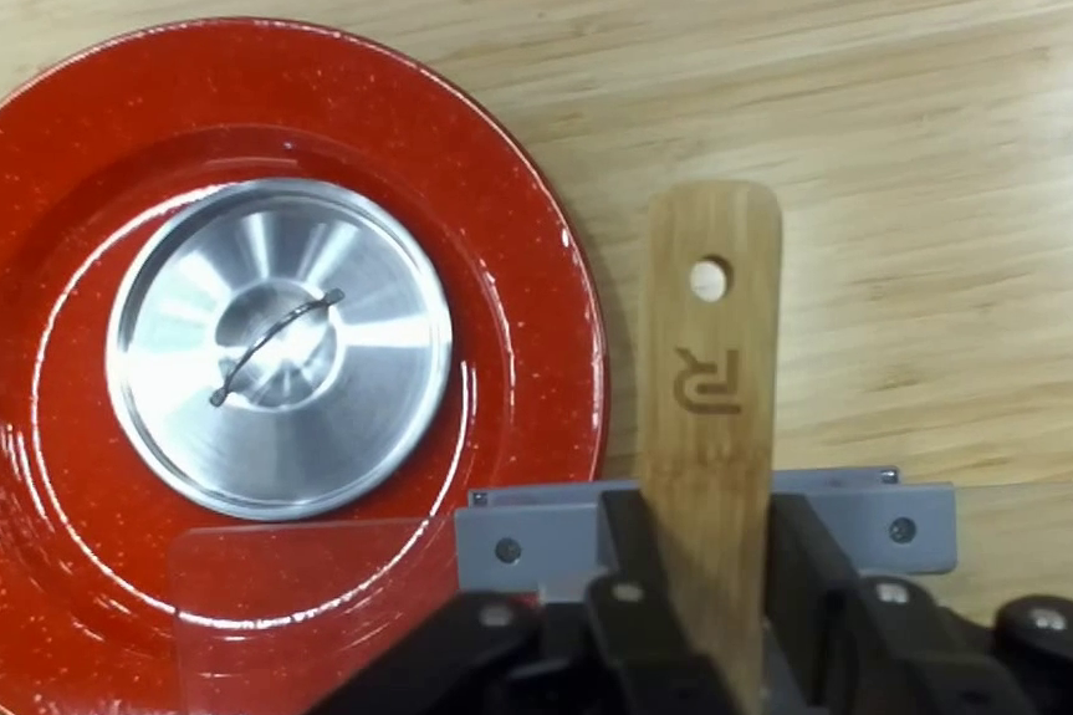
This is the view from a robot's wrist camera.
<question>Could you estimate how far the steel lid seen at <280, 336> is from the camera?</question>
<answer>32 centimetres</answer>
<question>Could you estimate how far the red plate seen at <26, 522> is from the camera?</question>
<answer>31 centimetres</answer>
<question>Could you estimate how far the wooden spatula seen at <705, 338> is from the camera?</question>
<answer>16 centimetres</answer>
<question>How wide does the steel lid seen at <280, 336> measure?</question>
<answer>12 centimetres</answer>
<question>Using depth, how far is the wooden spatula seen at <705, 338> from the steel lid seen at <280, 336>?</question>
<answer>20 centimetres</answer>
